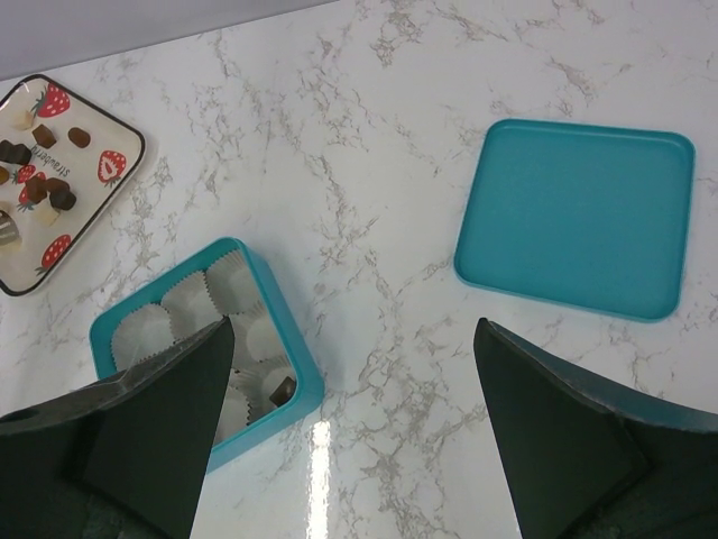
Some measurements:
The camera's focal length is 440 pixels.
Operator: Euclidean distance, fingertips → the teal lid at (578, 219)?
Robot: 33.6cm
